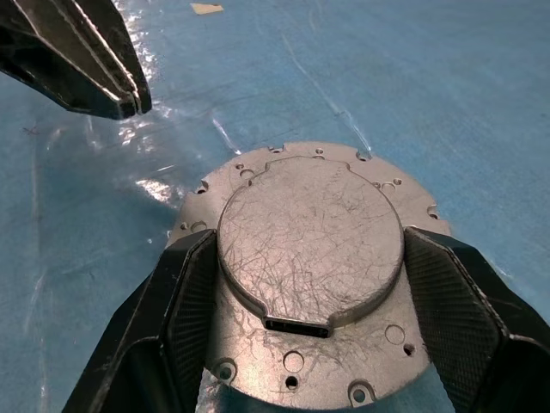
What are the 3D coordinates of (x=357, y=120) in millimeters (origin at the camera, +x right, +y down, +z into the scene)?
(52, -53, 203)

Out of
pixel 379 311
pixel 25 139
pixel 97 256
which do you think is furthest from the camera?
pixel 25 139

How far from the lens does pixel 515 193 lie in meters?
0.16

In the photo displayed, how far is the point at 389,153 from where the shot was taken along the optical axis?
7.29 inches

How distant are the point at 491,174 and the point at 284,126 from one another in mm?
112

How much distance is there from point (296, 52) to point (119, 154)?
14.8 centimetres

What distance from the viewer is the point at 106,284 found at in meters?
0.14

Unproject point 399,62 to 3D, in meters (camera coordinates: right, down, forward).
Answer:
(0.090, -0.103, 0.238)

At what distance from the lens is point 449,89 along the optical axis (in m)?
0.22

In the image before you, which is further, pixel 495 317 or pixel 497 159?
pixel 497 159

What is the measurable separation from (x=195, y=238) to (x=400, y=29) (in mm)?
258

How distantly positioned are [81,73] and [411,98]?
197mm

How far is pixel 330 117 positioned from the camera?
0.20 m

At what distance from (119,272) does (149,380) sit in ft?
0.32

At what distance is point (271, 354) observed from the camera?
8.1cm

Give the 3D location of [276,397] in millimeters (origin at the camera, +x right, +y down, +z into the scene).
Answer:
(1, 42, 75)

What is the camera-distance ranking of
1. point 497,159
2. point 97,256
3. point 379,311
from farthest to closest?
1. point 497,159
2. point 97,256
3. point 379,311

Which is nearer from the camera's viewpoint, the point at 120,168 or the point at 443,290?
the point at 443,290

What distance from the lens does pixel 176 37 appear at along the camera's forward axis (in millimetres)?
277

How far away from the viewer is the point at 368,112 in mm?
207

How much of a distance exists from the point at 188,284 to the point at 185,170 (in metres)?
0.12

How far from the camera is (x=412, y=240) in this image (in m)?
0.10

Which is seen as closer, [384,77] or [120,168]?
[120,168]
